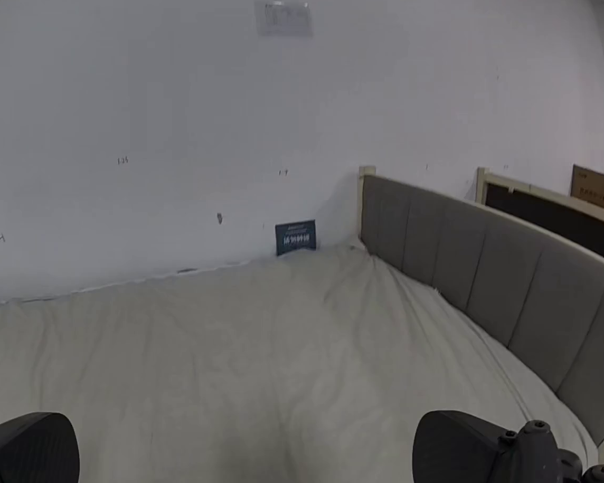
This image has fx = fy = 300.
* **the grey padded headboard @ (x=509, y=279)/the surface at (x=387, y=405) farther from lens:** The grey padded headboard @ (x=509, y=279)
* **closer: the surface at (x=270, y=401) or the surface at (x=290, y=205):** The surface at (x=270, y=401)
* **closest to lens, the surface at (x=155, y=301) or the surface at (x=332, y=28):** The surface at (x=155, y=301)
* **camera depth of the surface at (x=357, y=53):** 44.6 inches
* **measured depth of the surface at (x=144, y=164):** 38.7 inches
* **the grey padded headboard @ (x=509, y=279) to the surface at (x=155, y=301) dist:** 39.1 inches
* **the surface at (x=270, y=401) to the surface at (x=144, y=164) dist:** 36.3 inches
